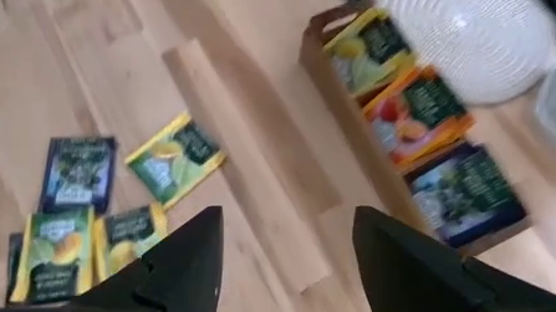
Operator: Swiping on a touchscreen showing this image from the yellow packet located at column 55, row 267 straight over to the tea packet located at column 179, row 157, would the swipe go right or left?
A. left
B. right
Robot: B.
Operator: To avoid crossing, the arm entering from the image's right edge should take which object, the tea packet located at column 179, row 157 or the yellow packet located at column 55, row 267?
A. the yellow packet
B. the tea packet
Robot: B.
